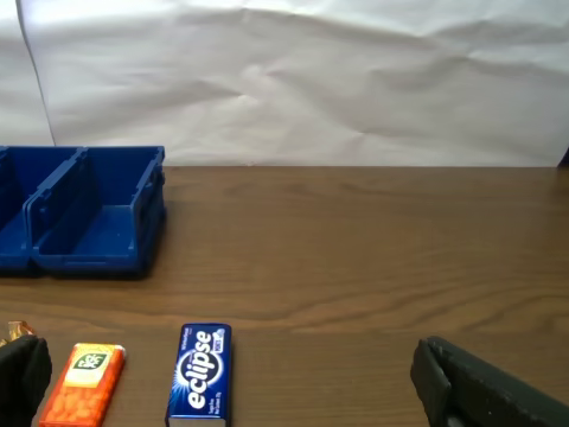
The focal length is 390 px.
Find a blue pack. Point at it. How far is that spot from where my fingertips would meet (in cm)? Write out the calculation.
Where the fingertips would meet: at (237, 336), depth ≈ 9.9 cm
Blue pack: at (199, 392), depth ≈ 24.7 cm
Forward = object depth − fingertip depth = 24.7 − 9.9 = 14.8 cm
Right of the fingertips ≈ -2.4 cm
Down from the fingertips ≈ 8.1 cm
Straight-line distance = √(forward² + right² + down²) = √(14.8² + (-2.4)² + 8.1²) = 17.0 cm
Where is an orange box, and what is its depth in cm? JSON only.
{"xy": [81, 395], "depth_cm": 25.6}
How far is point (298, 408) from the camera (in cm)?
26.4
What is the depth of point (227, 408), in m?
0.243
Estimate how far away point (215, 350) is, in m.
0.275
